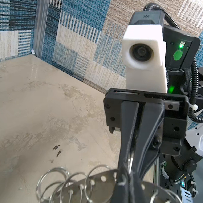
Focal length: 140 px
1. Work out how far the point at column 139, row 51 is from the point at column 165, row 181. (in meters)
About 0.462 m, straight-line.
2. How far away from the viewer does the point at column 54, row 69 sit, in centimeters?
74.9 cm, roughly.
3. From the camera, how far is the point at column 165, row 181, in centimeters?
I'd estimate 44.4 cm.
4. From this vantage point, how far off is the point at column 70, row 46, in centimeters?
The point at column 70, row 46 sits about 75.6 cm away.
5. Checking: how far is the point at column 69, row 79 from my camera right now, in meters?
Its depth is about 0.723 m.
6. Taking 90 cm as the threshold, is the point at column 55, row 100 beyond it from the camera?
No.
